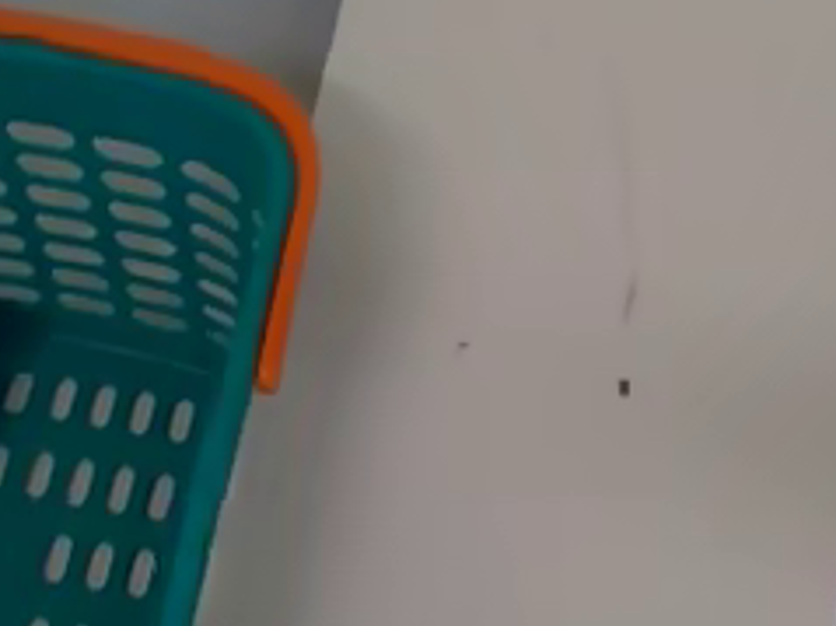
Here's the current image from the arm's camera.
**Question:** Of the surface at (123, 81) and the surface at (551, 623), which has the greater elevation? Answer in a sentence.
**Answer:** It's the surface at (123, 81).

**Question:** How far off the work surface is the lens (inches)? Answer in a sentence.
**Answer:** The camera is at 16.9 inches.

